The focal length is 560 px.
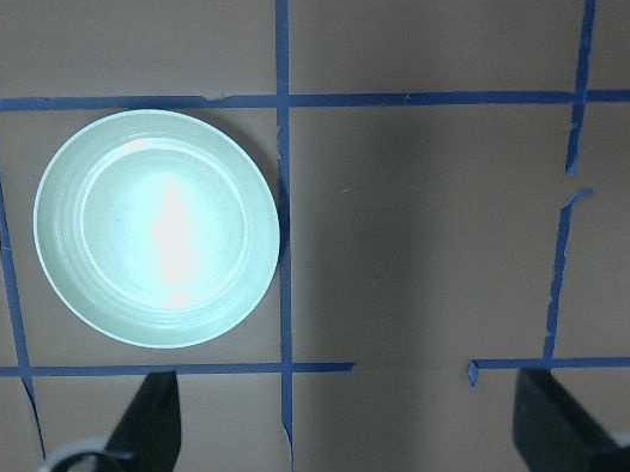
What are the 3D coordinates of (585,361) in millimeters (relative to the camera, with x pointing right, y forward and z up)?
(250, 520, -116)

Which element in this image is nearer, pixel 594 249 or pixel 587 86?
pixel 587 86

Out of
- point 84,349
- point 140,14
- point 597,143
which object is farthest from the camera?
point 84,349

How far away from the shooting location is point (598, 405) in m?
0.532

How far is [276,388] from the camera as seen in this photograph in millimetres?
518

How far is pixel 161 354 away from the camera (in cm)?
50.5

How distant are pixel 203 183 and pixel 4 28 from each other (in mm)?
193

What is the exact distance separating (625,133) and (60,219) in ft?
1.546

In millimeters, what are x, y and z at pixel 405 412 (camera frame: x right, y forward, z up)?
(85, 528, -167)

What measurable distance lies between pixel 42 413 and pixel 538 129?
0.510 meters

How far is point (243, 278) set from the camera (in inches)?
18.73

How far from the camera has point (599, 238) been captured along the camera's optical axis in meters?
0.490

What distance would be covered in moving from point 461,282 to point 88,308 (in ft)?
1.061

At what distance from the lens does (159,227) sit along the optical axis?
0.470 metres

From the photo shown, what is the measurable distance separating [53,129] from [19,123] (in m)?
0.027

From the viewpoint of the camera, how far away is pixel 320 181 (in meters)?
0.470

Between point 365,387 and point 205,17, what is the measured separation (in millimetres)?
347

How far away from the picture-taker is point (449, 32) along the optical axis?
44.3cm

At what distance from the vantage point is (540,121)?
46.3 cm

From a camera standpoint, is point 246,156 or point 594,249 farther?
point 594,249

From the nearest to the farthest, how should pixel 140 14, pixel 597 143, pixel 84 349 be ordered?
1. pixel 140 14
2. pixel 597 143
3. pixel 84 349

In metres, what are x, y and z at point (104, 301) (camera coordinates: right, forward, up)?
(-0.180, 0.477, -0.056)

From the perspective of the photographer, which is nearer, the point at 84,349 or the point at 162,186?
the point at 162,186
